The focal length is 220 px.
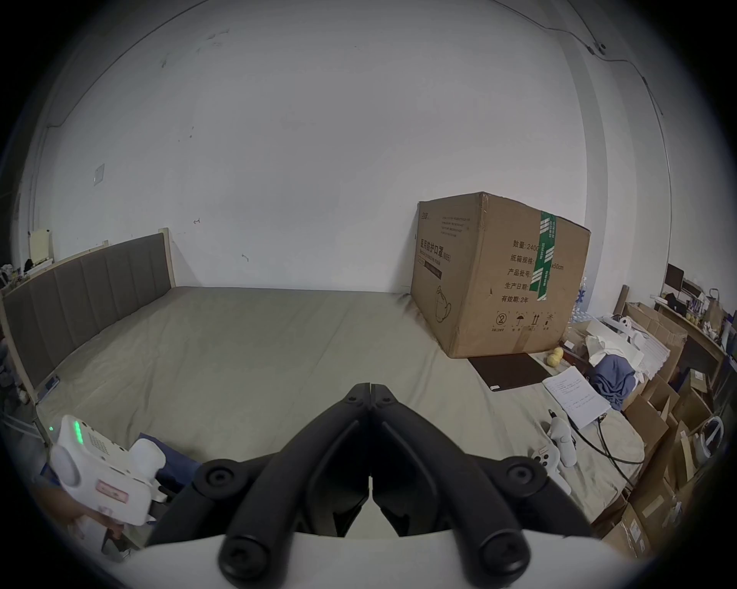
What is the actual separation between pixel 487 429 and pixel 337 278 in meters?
0.981

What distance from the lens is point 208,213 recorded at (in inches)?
38.30

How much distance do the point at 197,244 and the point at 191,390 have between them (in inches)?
40.03

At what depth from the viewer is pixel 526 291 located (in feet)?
1.864

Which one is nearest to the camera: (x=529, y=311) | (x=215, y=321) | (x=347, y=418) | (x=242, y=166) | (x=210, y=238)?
(x=347, y=418)

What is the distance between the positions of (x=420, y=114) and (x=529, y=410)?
4.379ft

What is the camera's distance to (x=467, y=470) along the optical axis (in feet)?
0.149

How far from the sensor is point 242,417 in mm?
362

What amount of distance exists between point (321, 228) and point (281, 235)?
0.213 meters

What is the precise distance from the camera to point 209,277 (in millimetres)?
1097

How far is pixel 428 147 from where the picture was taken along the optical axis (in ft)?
3.095

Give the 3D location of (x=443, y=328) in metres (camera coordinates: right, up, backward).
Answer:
(0.258, -0.116, -0.710)

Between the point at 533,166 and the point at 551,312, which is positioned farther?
the point at 533,166

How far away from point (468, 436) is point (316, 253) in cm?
102.8

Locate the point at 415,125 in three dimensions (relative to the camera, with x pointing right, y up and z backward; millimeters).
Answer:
(243, 880, -896)

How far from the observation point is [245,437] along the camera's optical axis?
1.047ft

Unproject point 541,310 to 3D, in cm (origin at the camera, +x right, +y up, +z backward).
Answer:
(59.6, -5.2, -59.6)

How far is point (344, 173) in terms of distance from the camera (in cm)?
97.8

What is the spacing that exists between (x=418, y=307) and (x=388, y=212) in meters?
0.502

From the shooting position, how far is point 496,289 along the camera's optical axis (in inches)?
22.13

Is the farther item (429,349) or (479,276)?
(429,349)

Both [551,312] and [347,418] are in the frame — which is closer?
[347,418]

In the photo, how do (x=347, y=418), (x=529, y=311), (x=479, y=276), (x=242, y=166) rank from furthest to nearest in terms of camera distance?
(x=242, y=166)
(x=529, y=311)
(x=479, y=276)
(x=347, y=418)
